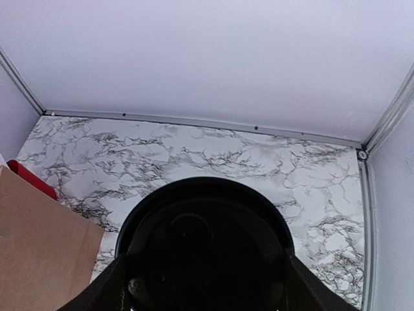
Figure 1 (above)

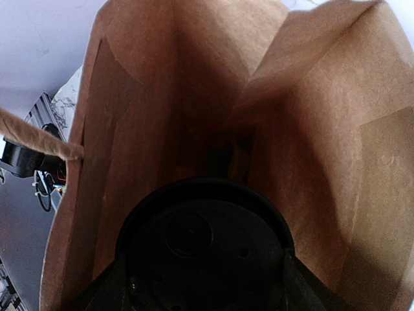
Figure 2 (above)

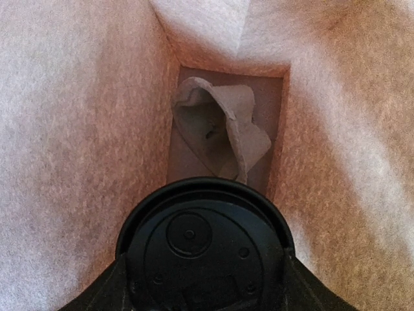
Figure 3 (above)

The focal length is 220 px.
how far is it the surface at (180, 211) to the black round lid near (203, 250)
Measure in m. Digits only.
0.018
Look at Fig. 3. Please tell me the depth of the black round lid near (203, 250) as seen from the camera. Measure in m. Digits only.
0.083
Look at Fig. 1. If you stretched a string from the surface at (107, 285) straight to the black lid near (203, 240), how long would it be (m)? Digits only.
0.043
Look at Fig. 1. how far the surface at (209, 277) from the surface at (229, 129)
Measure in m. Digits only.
0.526
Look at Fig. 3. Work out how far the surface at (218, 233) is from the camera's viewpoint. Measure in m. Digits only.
0.085
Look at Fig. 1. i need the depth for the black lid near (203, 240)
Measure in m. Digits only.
0.087
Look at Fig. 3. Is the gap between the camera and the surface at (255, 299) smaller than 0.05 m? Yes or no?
no
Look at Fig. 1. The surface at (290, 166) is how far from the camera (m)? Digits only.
0.512
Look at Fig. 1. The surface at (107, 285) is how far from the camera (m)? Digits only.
0.069
